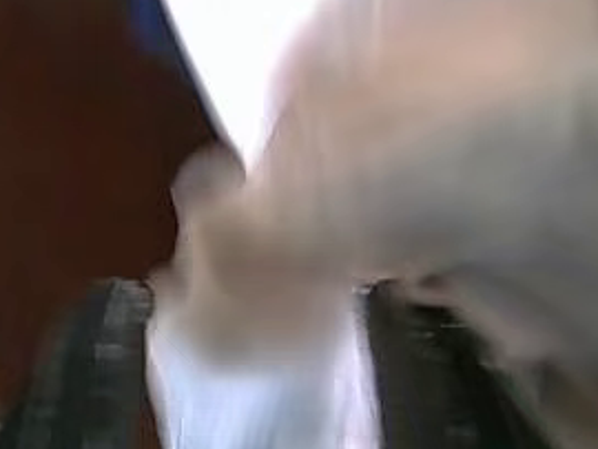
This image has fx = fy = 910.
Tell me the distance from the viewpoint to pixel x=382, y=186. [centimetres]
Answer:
9.7 cm
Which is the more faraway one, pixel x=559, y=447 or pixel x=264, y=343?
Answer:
pixel x=264, y=343
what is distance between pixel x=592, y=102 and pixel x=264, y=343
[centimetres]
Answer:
4.4 cm
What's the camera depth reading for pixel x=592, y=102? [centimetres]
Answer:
8.1 cm
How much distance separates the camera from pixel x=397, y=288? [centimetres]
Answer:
10.2 cm
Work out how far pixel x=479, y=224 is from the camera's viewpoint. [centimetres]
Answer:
9.3 cm
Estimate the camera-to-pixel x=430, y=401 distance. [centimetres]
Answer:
8.6 cm
